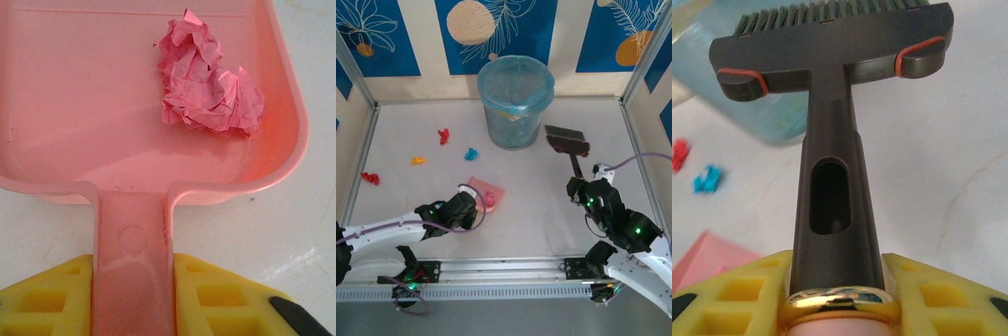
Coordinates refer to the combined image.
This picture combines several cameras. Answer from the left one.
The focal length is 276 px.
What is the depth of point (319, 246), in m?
0.14
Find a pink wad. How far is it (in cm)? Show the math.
Location: (206, 84)
Opposite edges: (159, 42), (232, 129)
Span in the image = √((232 − 159)² + (129 − 42)²) = 114 px
Actual span ≈ 6.0 cm
Distance from the camera = focal length × actual span / span in the image = 276 × 6.0 / 114 = 14.5 cm
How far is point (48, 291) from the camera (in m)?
0.07
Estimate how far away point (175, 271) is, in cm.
8.2
